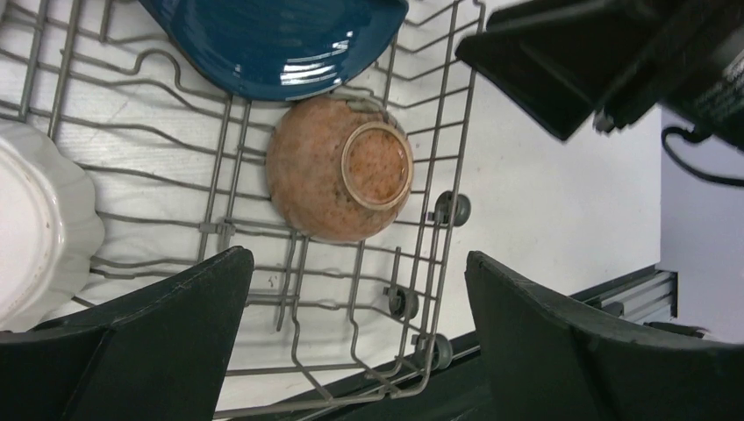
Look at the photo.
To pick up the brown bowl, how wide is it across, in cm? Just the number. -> 11.5
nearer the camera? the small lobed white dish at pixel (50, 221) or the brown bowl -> small lobed white dish
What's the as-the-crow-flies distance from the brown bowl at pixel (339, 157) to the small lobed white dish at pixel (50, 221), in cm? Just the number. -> 17.1
